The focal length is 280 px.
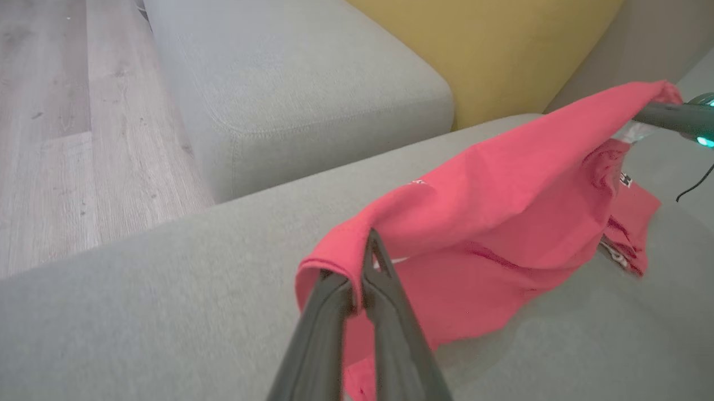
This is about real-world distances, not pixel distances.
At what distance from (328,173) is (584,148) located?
27.5cm

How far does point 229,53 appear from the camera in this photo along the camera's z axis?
542mm

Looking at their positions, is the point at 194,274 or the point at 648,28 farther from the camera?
the point at 648,28

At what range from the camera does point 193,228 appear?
0.938ft

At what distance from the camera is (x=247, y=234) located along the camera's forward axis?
0.285 metres

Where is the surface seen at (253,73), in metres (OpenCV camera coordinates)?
(-0.189, -0.233, 0.510)

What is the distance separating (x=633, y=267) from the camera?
0.320 metres

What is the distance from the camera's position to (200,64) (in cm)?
53.3

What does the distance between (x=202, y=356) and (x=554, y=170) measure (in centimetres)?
27.9

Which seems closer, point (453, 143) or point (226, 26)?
point (453, 143)

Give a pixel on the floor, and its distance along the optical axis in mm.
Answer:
(51, 110), 857 mm

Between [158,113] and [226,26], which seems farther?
[158,113]

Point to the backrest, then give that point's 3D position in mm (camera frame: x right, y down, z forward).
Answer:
(492, 48), at (300, -337, 617)

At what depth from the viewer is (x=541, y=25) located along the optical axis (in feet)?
1.783

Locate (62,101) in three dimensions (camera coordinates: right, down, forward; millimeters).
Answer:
(-1002, -340, 893)

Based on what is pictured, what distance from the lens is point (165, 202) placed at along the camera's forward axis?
72.4 centimetres

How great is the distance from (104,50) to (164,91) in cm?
43.7

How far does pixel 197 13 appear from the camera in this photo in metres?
0.644

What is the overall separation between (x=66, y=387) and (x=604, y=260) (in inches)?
21.24
